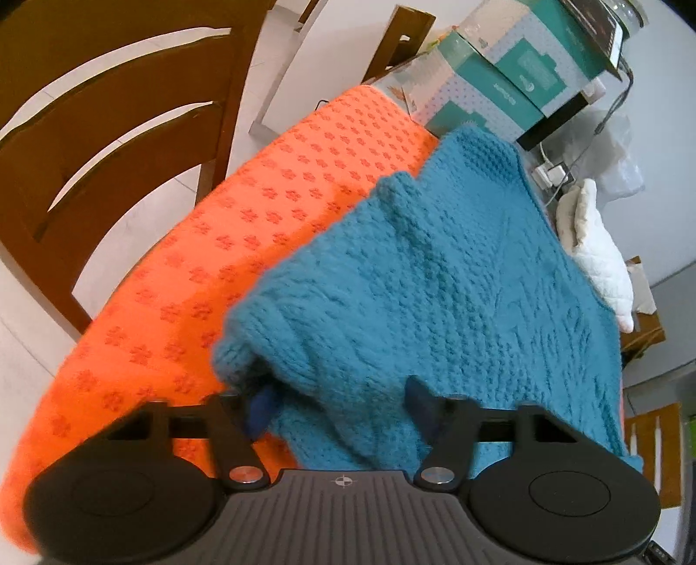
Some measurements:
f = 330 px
[request] Where along the depth axis is the spot at pixel (503,110), counting from the camera?
[A] 22 in
[B] 32 in
[C] 15 in
[reply] C
[request] Where along the depth axis is the orange mat at (183,244), counting from the camera?
[A] 7 in
[B] 28 in
[C] 54 in
[D] 14 in
[reply] A
[request] Where along the depth axis is the teal knitted sweater at (457,278), counting from the camera?
[A] 14 in
[B] 5 in
[C] 8 in
[reply] C
[request] Where along the depth axis is the spot at pixel (550,84), counting from the camera?
[A] 12 in
[B] 8 in
[C] 19 in
[reply] A
[request] Where along the depth axis is the spot at pixel (584,414), counting from the camera?
[A] 19 in
[B] 13 in
[reply] B
[request] Where along the depth axis is the spot at pixel (200,368), counting from the camera?
[A] 3 in
[B] 22 in
[C] 12 in
[D] 6 in
[reply] D
[request] distance camera the spot at pixel (381,315)
[A] 5 in
[B] 7 in
[reply] B
[request] Taking 6.4 in as the threshold, is the spot at pixel (364,90) beyond it from the camera?
[A] No
[B] Yes
[reply] B
